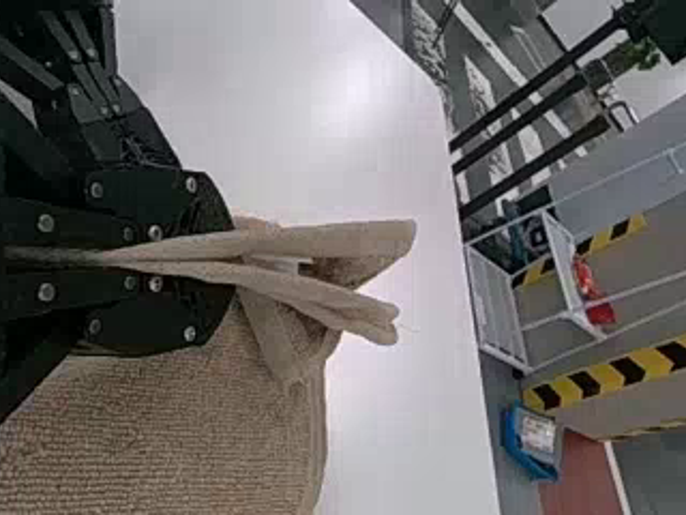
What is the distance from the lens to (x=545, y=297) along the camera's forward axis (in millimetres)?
2229

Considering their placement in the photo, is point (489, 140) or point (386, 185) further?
point (489, 140)

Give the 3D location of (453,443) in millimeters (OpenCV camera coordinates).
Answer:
(94, 157, 385)

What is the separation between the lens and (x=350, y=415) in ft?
1.099

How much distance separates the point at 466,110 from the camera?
3567 mm

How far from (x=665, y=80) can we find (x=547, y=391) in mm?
8328

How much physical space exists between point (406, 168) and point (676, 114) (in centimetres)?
228.6

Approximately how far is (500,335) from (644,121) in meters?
1.369

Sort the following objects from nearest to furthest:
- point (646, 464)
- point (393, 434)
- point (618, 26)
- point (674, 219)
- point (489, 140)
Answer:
point (393, 434)
point (618, 26)
point (674, 219)
point (489, 140)
point (646, 464)

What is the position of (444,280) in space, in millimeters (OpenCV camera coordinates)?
(111, 24, 496)

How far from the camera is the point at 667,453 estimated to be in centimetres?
324.4

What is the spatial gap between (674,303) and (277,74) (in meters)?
1.892

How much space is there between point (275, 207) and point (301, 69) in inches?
8.02

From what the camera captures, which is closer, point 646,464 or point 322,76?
point 322,76

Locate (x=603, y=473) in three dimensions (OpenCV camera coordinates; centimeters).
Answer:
(143.0, 118.6, 240.6)

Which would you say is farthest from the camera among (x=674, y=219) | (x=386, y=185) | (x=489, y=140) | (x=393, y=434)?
(x=489, y=140)

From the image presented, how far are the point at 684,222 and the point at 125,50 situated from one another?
7.243 feet

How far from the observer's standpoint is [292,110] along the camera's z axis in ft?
1.526

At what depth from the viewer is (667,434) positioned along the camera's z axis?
3.442 meters

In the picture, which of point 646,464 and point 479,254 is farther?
point 646,464

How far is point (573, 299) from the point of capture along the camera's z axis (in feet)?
5.785

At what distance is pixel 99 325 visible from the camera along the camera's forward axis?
157 mm

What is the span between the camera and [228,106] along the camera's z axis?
40.8cm
